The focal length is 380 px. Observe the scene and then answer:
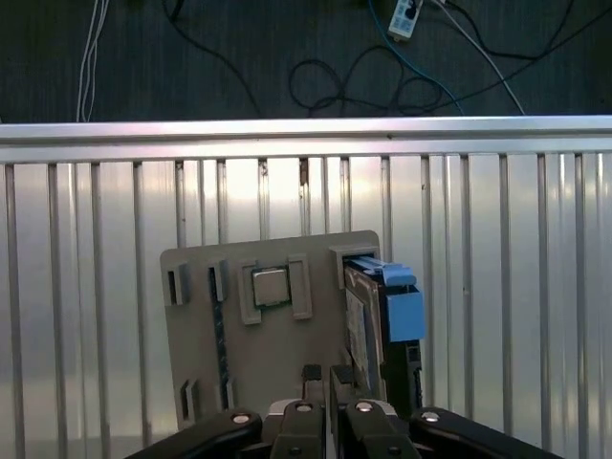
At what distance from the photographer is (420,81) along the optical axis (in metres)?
1.220

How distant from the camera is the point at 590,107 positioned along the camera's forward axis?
1.250m

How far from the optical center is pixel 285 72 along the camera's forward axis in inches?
47.20

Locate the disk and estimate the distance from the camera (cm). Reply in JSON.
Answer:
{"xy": [368, 316], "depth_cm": 24.0}

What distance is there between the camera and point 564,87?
1.246 metres

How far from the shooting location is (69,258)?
1.175 feet

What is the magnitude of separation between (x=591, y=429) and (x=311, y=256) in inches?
13.27

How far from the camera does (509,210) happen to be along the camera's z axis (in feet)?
1.239

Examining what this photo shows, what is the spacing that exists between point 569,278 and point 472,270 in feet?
0.334

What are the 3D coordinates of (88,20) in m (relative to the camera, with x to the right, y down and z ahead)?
(-0.680, -0.676, 1.179)

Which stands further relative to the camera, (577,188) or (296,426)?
(577,188)

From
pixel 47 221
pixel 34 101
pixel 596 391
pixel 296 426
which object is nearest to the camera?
pixel 296 426

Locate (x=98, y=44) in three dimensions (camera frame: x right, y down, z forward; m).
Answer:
(-0.651, -0.601, 1.180)

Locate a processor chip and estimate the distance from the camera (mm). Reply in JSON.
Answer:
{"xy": [271, 285], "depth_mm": 350}

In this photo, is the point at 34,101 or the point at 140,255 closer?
the point at 140,255

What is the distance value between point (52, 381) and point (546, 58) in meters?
1.549

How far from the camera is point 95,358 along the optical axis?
14.17 inches

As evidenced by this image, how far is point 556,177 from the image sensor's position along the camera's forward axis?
379 mm

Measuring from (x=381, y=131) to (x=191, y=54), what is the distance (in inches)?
40.79
